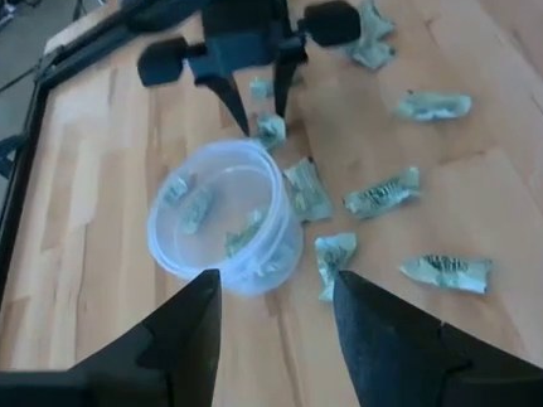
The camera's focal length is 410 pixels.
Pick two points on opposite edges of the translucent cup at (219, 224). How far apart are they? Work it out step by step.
Physical span ≈ 10.2 cm
Edge pixels: (151, 250), (288, 198)
Span in the image = √((288 − 151)² + (250 − 198)²) = 147 px
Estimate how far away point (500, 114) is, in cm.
30.1
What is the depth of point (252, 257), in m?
0.254
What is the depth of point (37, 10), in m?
3.504
